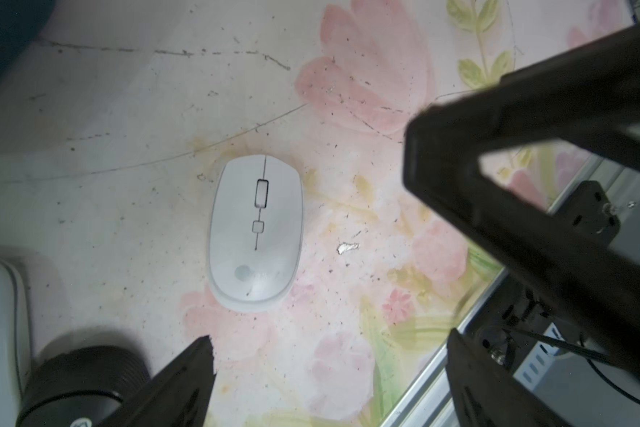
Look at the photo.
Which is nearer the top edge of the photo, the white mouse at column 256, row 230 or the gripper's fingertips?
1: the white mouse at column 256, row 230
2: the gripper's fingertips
1
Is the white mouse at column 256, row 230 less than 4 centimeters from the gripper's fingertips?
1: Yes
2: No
2
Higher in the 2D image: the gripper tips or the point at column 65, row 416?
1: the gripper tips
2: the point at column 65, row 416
1
